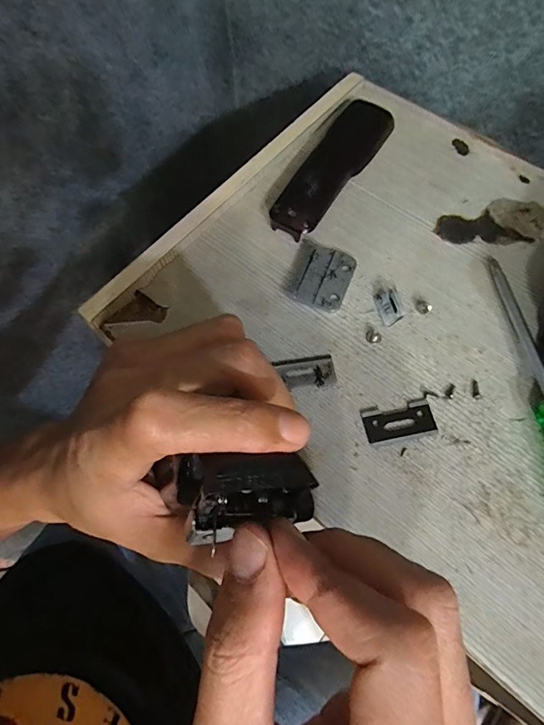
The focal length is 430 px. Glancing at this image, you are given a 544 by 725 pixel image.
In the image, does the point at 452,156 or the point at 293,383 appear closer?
the point at 293,383

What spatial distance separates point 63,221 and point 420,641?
0.529m

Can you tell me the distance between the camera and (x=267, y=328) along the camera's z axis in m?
0.280

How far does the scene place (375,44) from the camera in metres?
0.369

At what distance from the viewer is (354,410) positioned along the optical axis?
255 millimetres

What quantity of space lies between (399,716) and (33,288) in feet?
1.812

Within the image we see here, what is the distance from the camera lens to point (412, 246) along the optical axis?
11.80 inches

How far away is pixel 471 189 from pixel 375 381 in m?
0.170

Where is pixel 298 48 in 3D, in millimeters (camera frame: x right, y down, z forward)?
(26, -310, 425)

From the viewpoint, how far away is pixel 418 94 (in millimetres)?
372

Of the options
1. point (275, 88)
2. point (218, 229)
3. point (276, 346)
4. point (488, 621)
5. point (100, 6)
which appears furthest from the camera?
point (275, 88)

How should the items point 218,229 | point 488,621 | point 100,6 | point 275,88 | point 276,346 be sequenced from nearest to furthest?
1. point 488,621
2. point 276,346
3. point 218,229
4. point 100,6
5. point 275,88

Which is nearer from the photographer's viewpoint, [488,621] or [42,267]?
[488,621]

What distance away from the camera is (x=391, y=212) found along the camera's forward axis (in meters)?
0.313

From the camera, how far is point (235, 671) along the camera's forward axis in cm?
11.8

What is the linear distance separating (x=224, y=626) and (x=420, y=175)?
0.320 meters

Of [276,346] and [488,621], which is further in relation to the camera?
[276,346]

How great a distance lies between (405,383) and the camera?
261 millimetres

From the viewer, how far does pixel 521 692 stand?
0.199 meters

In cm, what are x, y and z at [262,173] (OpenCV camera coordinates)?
(-0.7, -14.3, 32.7)

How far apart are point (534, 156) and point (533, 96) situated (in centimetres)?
4.4

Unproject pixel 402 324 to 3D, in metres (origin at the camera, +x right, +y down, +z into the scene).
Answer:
(0.083, -0.024, 0.275)

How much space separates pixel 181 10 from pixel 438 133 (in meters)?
0.330
